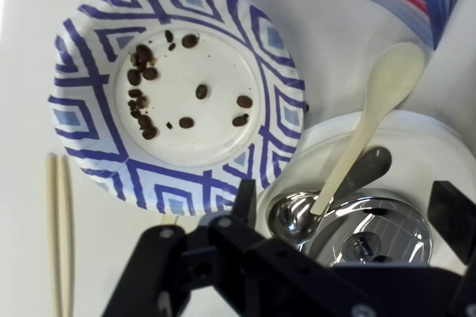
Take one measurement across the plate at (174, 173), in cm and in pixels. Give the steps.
True size ≈ 14.4 cm
Opposite edges: (51, 107), (304, 107)
Size in pixels = 304 − 51 = 253 px
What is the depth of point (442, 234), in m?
0.149
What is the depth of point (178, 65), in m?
0.213
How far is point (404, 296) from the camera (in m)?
0.084
